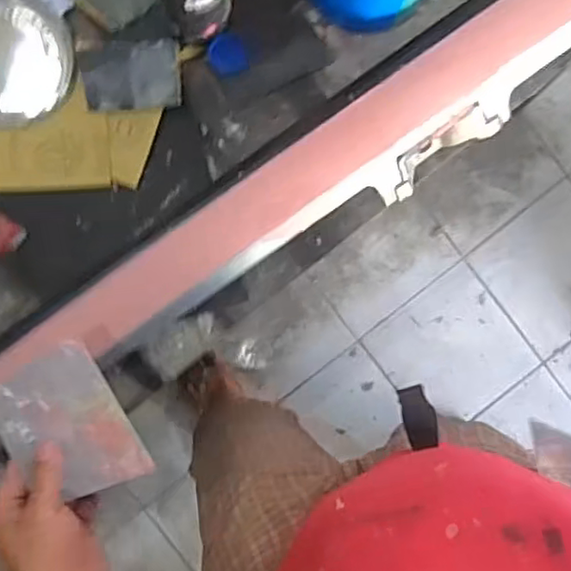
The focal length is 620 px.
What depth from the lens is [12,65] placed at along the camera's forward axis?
0.777 m

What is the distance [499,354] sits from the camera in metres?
1.386

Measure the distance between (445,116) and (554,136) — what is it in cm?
86.3

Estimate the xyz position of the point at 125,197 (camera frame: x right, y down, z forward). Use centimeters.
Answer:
(-19.1, -10.1, 76.5)

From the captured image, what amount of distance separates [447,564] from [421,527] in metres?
0.032

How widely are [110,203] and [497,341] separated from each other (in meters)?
0.959

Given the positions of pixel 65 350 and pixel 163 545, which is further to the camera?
pixel 163 545

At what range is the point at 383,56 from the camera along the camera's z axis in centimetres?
79.6

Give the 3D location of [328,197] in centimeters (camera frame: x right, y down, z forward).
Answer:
(5.3, -9.9, 74.1)

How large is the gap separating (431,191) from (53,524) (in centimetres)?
113.7

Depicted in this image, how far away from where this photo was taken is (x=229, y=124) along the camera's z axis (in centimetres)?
77.9

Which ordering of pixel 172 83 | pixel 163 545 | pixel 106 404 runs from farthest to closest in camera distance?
pixel 163 545 → pixel 172 83 → pixel 106 404

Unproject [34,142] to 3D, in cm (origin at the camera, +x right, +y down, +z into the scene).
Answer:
(-30.1, -16.8, 77.6)

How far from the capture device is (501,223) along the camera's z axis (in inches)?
56.06

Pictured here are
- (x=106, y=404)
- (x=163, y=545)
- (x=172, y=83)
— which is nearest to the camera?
(x=106, y=404)

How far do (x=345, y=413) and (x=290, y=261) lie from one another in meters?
0.687

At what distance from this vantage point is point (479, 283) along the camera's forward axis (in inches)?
55.01

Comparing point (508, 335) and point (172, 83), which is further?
point (508, 335)

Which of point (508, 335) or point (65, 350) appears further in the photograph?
point (508, 335)

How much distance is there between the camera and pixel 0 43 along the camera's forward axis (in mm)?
776

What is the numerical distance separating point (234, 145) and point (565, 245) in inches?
38.34

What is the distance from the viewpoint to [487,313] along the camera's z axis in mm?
1392

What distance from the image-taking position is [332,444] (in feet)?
4.503
